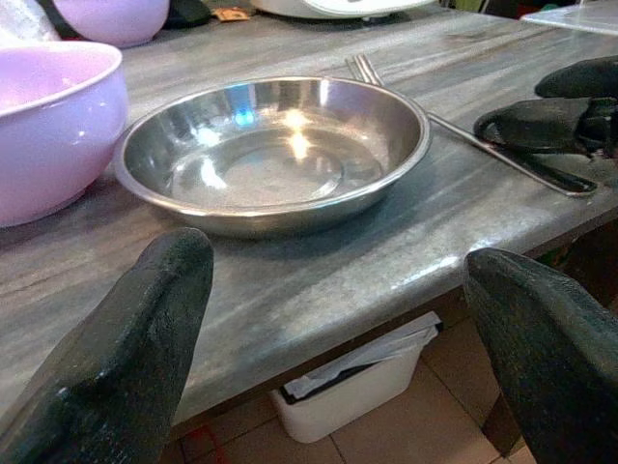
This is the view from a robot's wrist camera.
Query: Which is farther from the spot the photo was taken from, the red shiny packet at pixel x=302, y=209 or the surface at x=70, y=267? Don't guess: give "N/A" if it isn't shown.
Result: N/A
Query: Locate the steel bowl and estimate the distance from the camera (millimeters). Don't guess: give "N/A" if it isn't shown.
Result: x=275, y=156, 229 mm
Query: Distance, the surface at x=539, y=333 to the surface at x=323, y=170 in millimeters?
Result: approx. 161 mm
